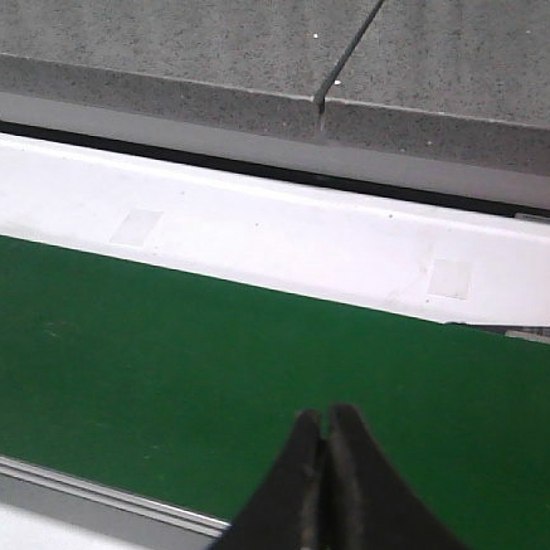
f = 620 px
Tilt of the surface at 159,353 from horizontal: 1 degree
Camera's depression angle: 45 degrees
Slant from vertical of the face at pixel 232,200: 90 degrees
